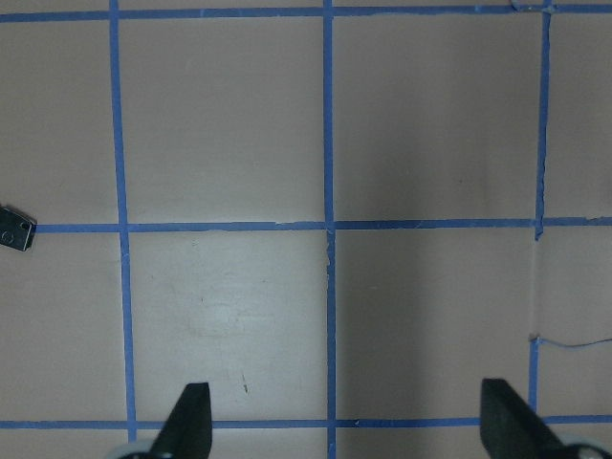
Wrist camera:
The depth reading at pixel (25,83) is 49.7 cm.
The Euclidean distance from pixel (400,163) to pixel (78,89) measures 37.3 cm.
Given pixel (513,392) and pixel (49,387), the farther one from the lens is pixel (49,387).
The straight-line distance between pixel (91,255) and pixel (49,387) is 17.0 cm.
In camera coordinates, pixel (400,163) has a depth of 50.6 cm.
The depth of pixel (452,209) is 51.1 cm.
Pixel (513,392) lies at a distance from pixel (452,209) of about 39.8 cm.
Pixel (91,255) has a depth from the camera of 51.5 cm.
